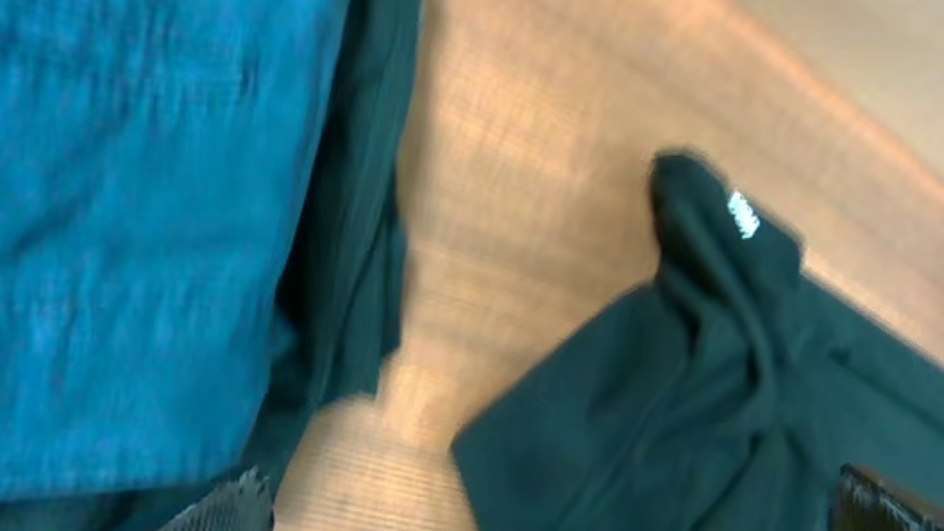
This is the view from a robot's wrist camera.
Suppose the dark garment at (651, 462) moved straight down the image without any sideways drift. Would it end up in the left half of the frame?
no

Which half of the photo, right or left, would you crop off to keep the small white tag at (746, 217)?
left

